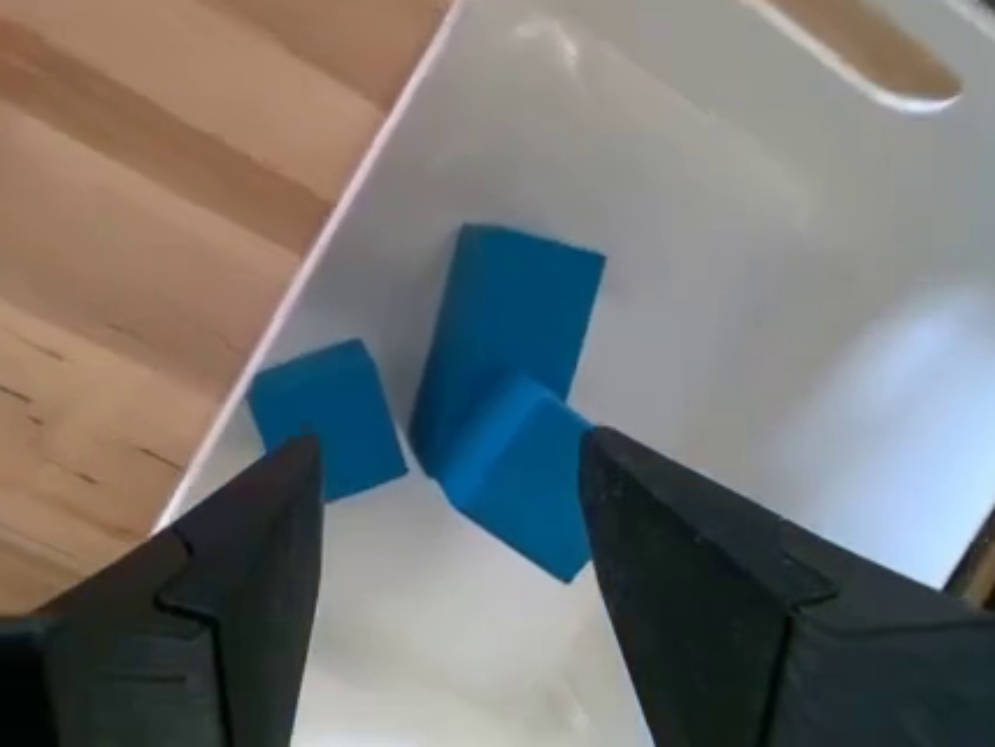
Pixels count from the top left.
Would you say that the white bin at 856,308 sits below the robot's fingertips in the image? No.
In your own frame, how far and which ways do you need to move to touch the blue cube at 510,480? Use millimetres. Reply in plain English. The fingertips need to go 17 millimeters right, 37 millimeters down and 53 millimeters forward.
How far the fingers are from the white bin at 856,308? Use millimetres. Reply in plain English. roughly 162 millimeters
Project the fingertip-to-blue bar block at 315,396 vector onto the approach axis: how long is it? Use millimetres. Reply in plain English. Still 64 millimeters.
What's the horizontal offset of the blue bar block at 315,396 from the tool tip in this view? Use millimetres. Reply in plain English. It comes to 28 millimeters left.
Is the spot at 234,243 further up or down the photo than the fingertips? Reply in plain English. The spot at 234,243 is further up in the photo.
